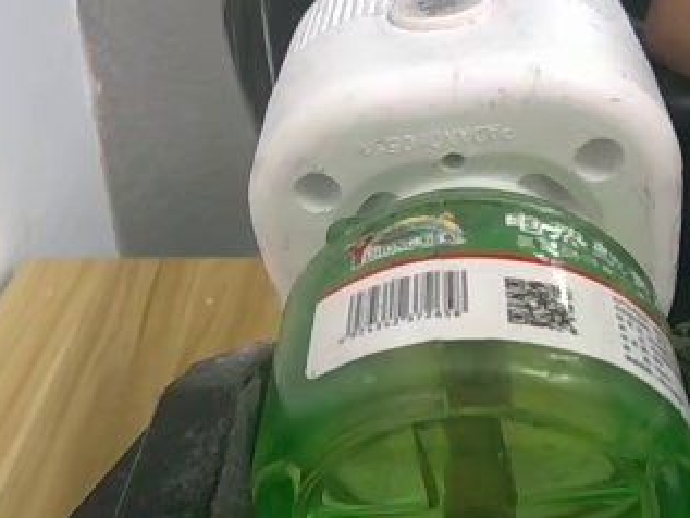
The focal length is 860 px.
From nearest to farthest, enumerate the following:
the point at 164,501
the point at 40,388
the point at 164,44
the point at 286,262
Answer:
the point at 164,501 → the point at 286,262 → the point at 40,388 → the point at 164,44

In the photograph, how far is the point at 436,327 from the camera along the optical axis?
74mm

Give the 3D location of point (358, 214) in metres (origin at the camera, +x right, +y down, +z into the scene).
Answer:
(0.002, -0.005, 0.106)

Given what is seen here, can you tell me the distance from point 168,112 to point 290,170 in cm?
60.9

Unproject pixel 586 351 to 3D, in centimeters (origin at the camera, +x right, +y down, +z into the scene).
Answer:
(2.1, 0.8, 7.3)

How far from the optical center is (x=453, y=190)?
0.093m

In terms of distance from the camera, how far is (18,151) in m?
0.540

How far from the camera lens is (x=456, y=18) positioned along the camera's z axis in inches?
4.14

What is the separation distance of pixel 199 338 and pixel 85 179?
255mm

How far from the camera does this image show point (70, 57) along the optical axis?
2.080 feet

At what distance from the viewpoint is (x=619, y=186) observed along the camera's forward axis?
9.9 cm

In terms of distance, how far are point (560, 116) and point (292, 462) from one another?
4.8 cm

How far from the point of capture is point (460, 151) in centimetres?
9.9

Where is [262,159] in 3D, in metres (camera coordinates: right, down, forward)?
(-0.010, -0.012, 0.107)

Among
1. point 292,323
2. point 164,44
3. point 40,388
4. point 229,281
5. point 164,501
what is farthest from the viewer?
point 164,44

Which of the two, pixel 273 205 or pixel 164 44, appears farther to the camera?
pixel 164 44

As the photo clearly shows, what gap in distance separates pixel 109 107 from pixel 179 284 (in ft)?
0.770

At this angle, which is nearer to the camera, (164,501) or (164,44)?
(164,501)

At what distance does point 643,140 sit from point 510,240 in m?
0.024

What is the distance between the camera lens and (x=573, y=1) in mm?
110

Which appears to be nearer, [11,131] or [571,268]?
[571,268]

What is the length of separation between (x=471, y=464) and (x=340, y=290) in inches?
0.83

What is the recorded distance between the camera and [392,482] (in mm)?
79
